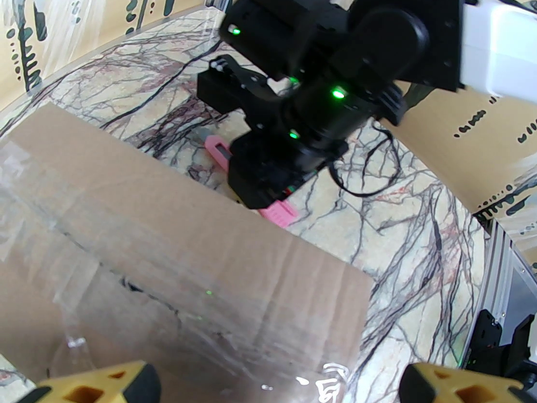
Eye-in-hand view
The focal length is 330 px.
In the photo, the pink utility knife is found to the right of the gripper.
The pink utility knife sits 37 cm from the camera.
